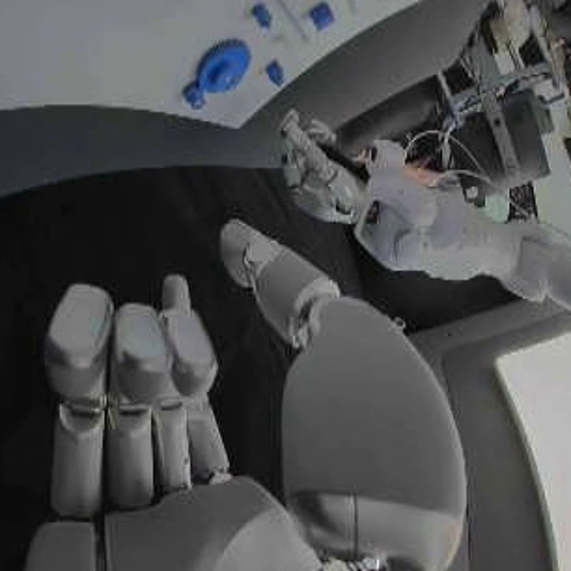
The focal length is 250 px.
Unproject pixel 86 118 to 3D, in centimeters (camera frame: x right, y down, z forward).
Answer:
(-18.3, -14.3, 18.0)

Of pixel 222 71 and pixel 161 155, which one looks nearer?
pixel 222 71

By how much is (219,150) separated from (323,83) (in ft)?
0.74

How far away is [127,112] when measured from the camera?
219 mm

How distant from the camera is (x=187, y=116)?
0.994ft

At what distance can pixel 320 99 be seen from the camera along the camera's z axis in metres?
0.50

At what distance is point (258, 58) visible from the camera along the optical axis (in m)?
0.27

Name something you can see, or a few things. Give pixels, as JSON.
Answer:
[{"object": "board", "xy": [51, 19]}]

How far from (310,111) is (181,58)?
390mm

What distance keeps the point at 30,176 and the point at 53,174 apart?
0.03 meters

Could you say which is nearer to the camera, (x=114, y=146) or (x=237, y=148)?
(x=114, y=146)

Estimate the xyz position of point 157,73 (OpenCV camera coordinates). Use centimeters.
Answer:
(-11.2, -17.2, 19.7)

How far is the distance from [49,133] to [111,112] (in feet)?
0.22

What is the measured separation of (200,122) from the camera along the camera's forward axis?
0.34 metres

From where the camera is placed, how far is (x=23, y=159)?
14.6cm

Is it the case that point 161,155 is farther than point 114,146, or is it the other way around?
point 161,155

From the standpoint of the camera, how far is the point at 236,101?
0.34 m

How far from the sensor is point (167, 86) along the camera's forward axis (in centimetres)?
22.2
